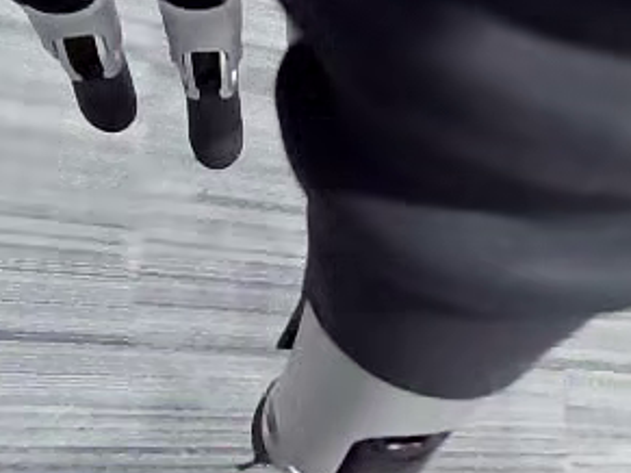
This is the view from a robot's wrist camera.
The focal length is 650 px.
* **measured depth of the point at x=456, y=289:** 7 cm.
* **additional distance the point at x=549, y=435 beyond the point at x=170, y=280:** 15 cm.
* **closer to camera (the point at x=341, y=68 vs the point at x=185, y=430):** The point at x=341, y=68.
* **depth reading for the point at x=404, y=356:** 9 cm.
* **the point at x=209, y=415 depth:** 59 cm.
